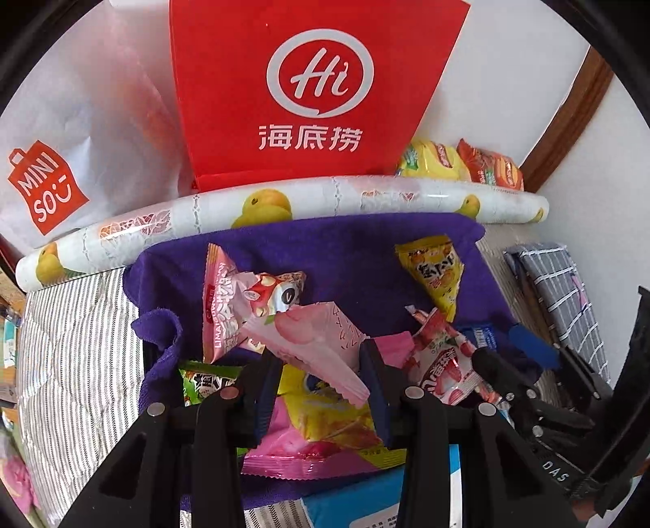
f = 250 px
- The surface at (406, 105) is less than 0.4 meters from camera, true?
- yep
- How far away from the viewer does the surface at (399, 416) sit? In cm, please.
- 6.7 centimeters
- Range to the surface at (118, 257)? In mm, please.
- 174 millimeters
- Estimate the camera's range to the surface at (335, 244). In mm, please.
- 233 millimeters
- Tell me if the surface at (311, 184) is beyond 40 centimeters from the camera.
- nope
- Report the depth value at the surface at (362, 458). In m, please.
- 0.124 meters
